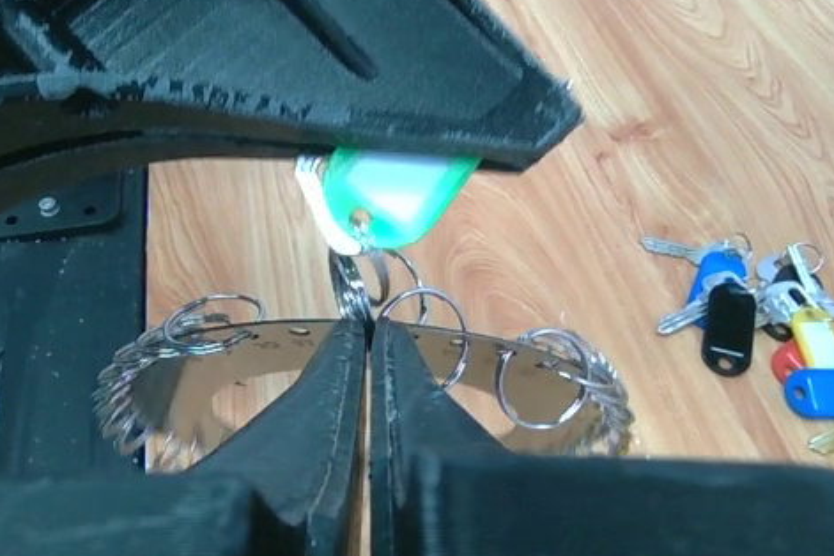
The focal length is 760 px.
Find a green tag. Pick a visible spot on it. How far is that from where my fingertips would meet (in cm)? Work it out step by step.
Where the fingertips would meet: pixel (337, 344), depth ≈ 14.9 cm
Green tag: pixel (388, 190), depth ≈ 13.2 cm
Ahead = object depth − fingertip depth = 13.2 − 14.9 = -1.7 cm
Right of the fingertips ≈ 1.0 cm
Down from the fingertips ≈ -2.9 cm
Distance = √(ahead² + right² + down²) = √((-1.7)² + 1.0² + (-2.9)²) = 3.5 cm
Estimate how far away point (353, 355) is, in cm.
12.1
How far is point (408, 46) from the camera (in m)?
0.13
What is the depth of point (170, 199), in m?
0.42
